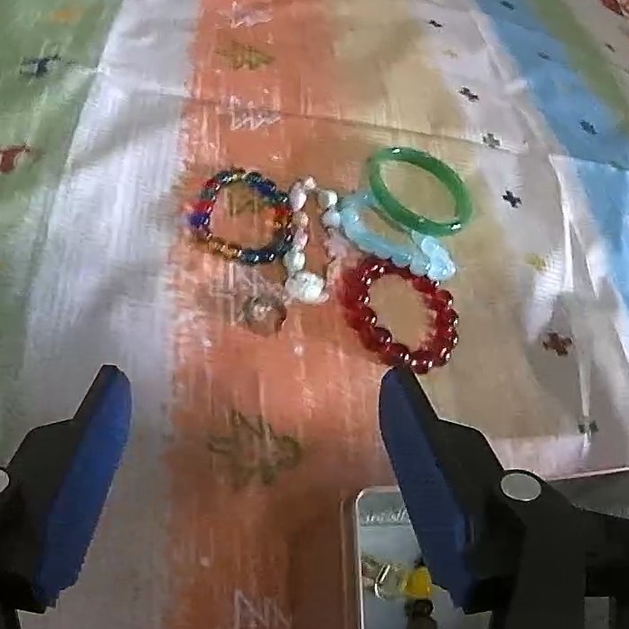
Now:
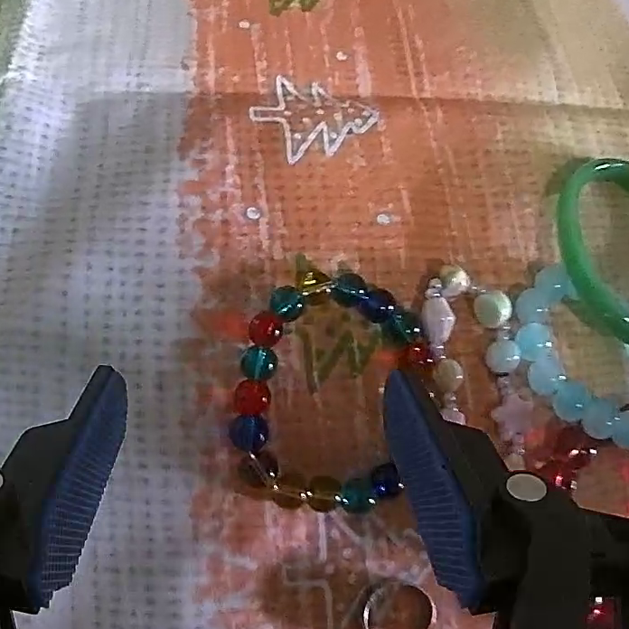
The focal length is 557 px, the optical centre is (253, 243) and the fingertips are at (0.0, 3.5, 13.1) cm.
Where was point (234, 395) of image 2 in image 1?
[195, 208]
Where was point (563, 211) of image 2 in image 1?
[372, 168]
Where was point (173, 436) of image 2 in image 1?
[163, 219]
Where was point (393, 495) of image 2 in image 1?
[268, 262]
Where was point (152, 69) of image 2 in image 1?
[168, 83]
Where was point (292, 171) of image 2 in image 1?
[233, 132]
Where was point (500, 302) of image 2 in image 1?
[330, 195]
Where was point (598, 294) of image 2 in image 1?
[393, 206]
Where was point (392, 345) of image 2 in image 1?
[274, 206]
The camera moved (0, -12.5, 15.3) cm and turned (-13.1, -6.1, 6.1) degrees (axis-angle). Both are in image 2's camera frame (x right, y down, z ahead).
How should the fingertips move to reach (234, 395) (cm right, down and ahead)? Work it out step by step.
Same point in image 1: (195, 208)
Lens distortion: small
With the camera's turn undone = (195, 208) rotated by (13.1, 6.1, -6.1) degrees = (243, 80)
Disparity in y = 80 - 395 = -315 px
Pixels from centre = 80 - 243 = -163 px
Depth = (focal length · move down - pixels from centre · move ahead) / disparity = (557 · (-12.5) - (-163) · 15.3) / (-315) = (-6962.5 - (-2493.9)) / (-315) = -4468.6 / (-315) = 14.2 cm
Right of the camera = (x - centre x) · depth / focal length = (234 - 253) · 14.2 / 557 = -0.5 cm
Down from the camera = (y - centre y) · depth / focal length = (395 - 243) · 14.2 / 557 = 3.9 cm
Offset = (right, down, depth) - fingertips = (-0.5, 3.9, 14.2) - (0.0, 3.5, 13.1) = (-0.5, 0.4, 1.1) cm
Between the fingers? maybe
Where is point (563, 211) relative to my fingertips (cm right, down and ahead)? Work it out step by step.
Same point in image 1: (372, 168)
Lens distortion: noticeable, but triangulation still works here
With the camera's turn undone = (372, 168) rotated by (13.1, 6.1, -6.1) degrees = (429, 10)
Disparity in y = 10 - 211 = -201 px
Pixels from centre = 10 - 243 = -233 px
Depth = (focal length · move down - pixels from centre · move ahead) / disparity = (557 · (-12.5) - (-233) · 15.3) / (-201) = (-6962.5 - (-3564.9)) / (-201) = -3397.6 / (-201) = 16.9 cm
Right of the camera ≈ 10.6 cm
Down from the camera ≈ -1.1 cm
Offset = (right, down, depth) - fingertips = (10.6, -1.1, 16.9) - (0.0, 3.5, 13.1) = (10.6, -4.6, 3.8) cm
Between the fingers? no
